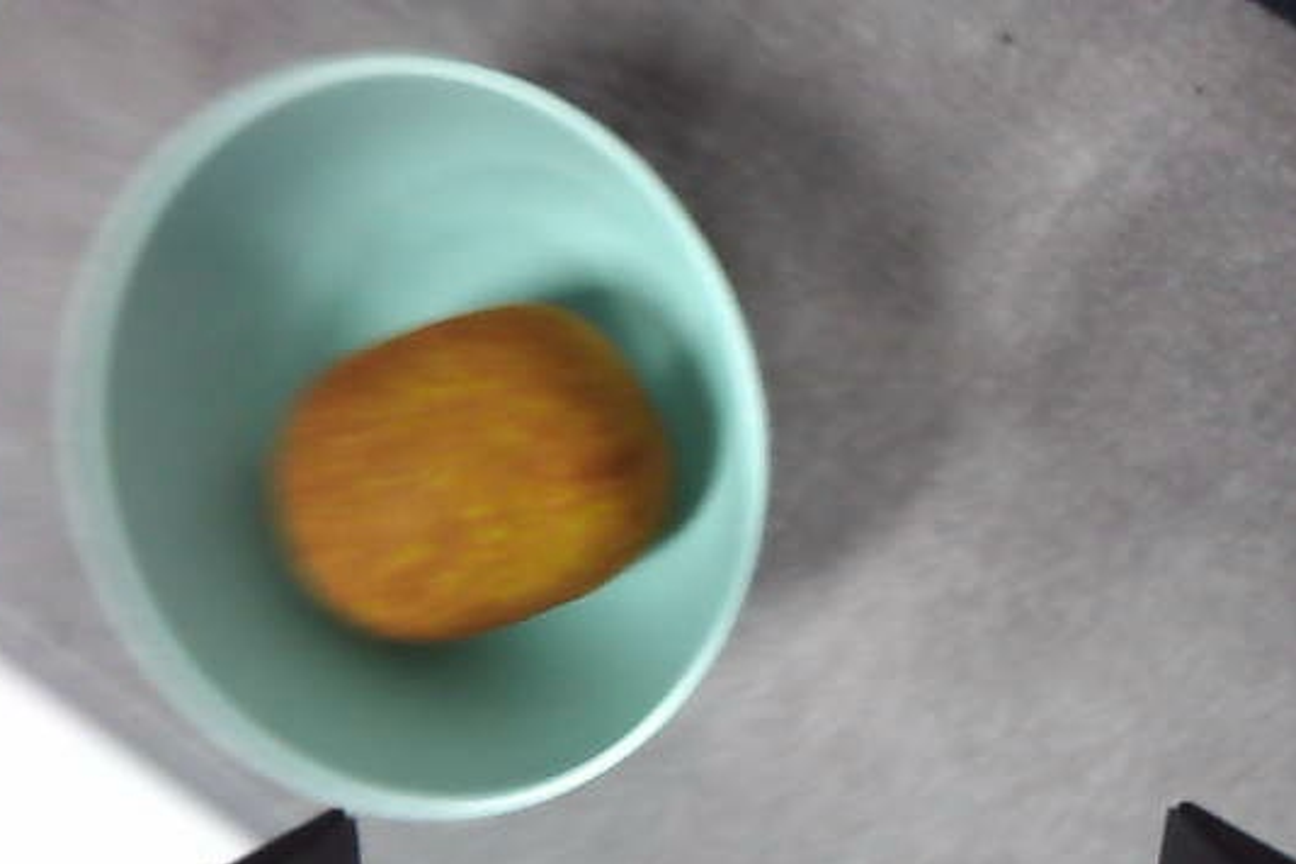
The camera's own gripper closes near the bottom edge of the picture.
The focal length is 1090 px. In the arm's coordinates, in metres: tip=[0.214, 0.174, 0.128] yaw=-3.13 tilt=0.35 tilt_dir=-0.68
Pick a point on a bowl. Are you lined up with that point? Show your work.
Bowl: pixel (185, 243)
Where the gripper would land: (898, 654)
Gap right in the image ~ -0.117 m
Gap up in the image ~ 0.073 m
Image right, in the arm's axes = (cos(yaw), sin(yaw)) = (cos(-3.13), sin(-3.13)) = (-1.000, -0.012)
Image up, in the arm's axes = (-sin(yaw), cos(yaw)) = (0.012, -1.000)
Move = gap right * image right + gap up * image up = -0.117 * (-1.000, -0.012) + 0.073 * (0.012, -1.000) = (0.118, -0.072) m
New position = tip + move = (0.214, 0.174) + (0.118, -0.072) = (0.332, 0.102) m
Length of the move = sqrt(0.118**2 + (-0.072)**2) = 0.138 m
Lined up (within 0.02 m)? 0.138 >= 0.02, so no
